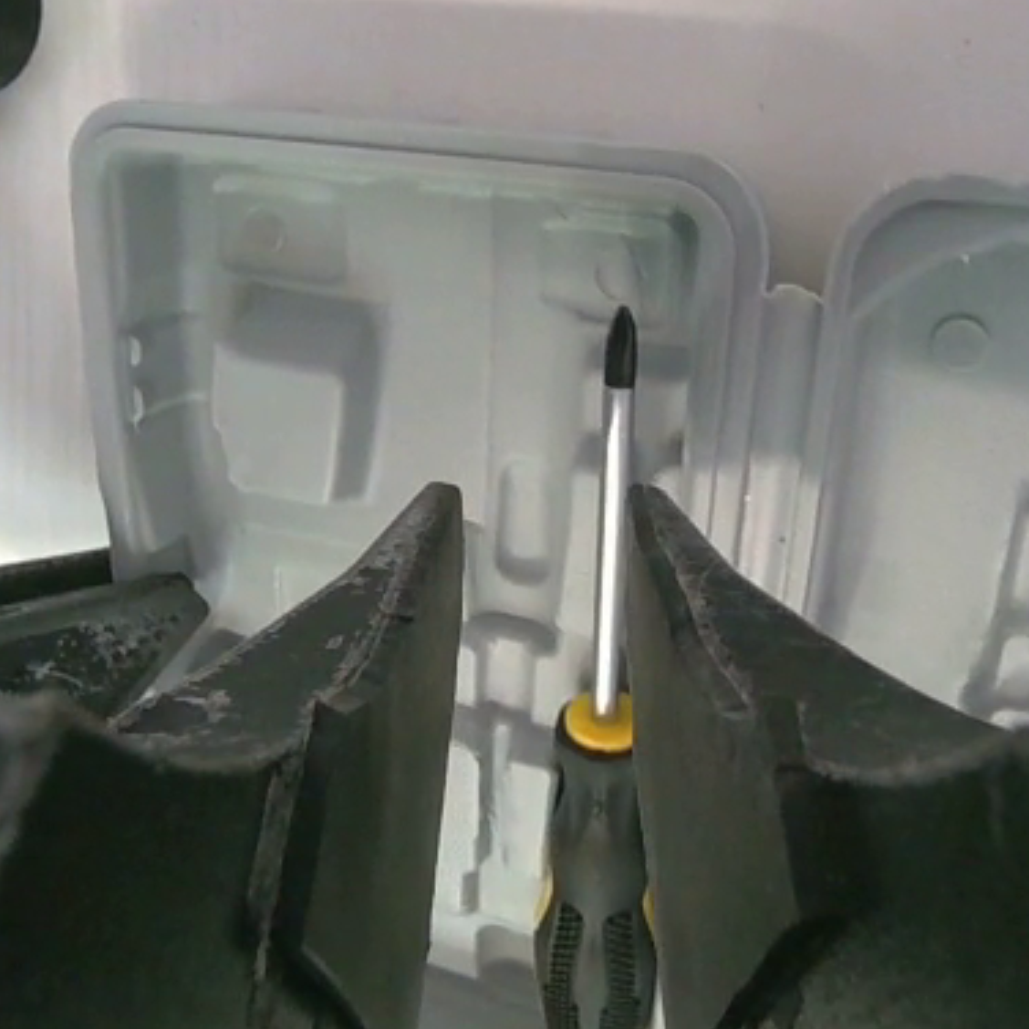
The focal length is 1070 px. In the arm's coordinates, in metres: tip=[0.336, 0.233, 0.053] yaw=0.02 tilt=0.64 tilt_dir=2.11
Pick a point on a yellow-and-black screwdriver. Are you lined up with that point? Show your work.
Yellow-and-black screwdriver: pixel (595, 937)
Going straight down, the gripper lands at: (600, 431)
Offset right in the image ≈ 0.003 m
Offset up in the image ≈ -0.098 m
Image right, in the arm's axes = (cos(yaw), sin(yaw)) = (cos(0.02), sin(0.02)) = (1.000, 0.020)
Image up, in the arm's axes = (-sin(yaw), cos(yaw)) = (-0.020, 1.000)
Move = offset right * image right + offset up * image up = 0.003 * (1.000, 0.020) + (-0.098) * (-0.020, 1.000) = (0.005, -0.098) m
New position = tip + move = (0.336, 0.233) + (0.005, -0.098) = (0.341, 0.135) m
Distance to move = sqrt(0.005^2 + (-0.098)^2) = 0.098 m
Lined up (within 0.02 m)? 0.098 >= 0.02, so no
